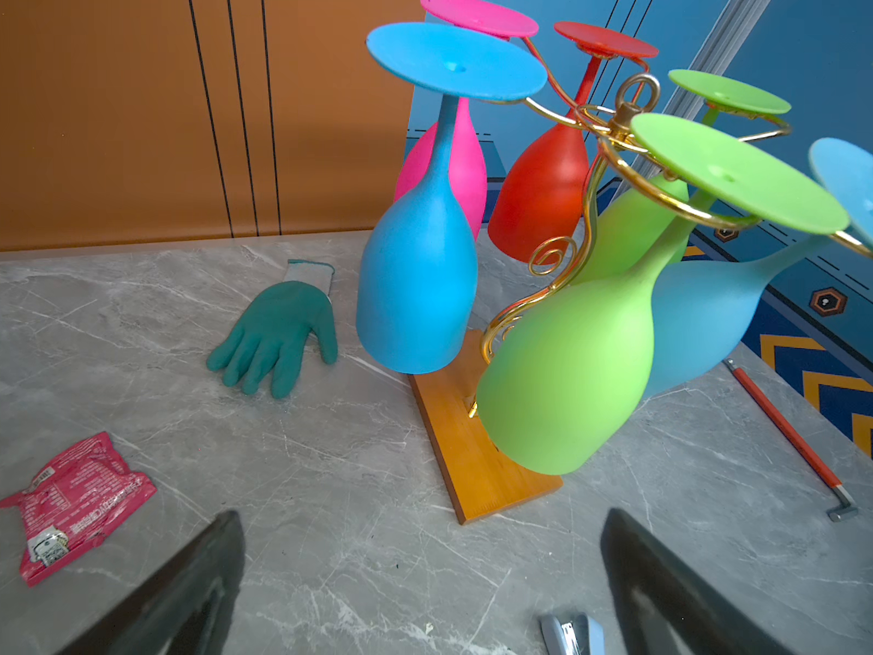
Poking the red snack packet at [83, 494] so it drifts away from the teal glove: left or right side, as the camera sees it?
Answer: right
To line the teal glove up horizontally with the red snack packet at [83, 494] in the image, which way should it slide, left or right?
Answer: left
Would the teal glove have a bigger row number than the red snack packet at [83, 494] in an image array where row 0 is the top?
Answer: no
If the camera focused exactly on the red snack packet at [83, 494], would the teal glove be blurred because it lies behind the focus or in front of the focus?
Answer: behind the focus
